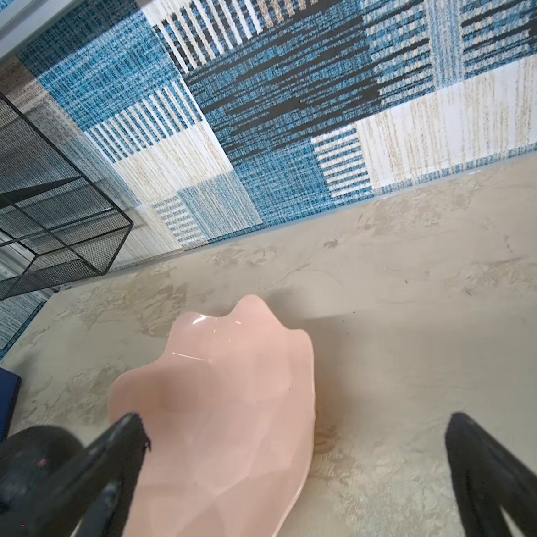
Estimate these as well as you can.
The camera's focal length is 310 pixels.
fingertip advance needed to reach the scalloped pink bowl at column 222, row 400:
187 mm
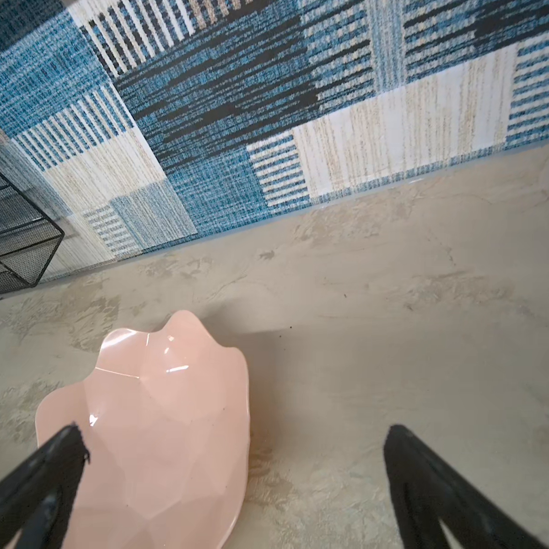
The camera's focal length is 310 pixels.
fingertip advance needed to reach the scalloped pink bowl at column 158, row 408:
184 mm
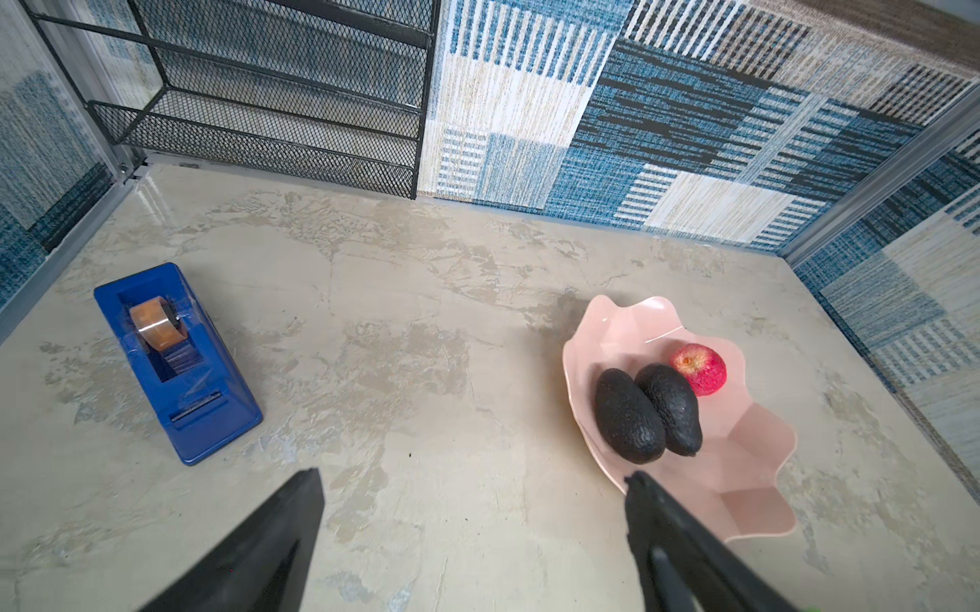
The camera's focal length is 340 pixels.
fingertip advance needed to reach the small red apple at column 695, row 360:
253 mm
